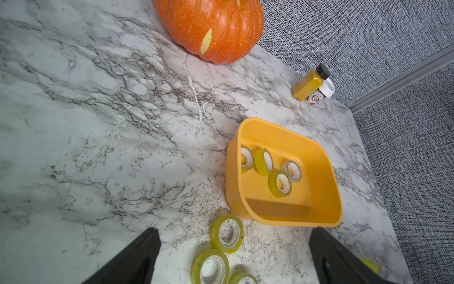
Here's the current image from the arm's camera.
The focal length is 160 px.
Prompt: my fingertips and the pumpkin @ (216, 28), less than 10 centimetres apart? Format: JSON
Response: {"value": false}

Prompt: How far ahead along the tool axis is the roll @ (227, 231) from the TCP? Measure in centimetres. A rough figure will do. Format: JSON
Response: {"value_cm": 10}

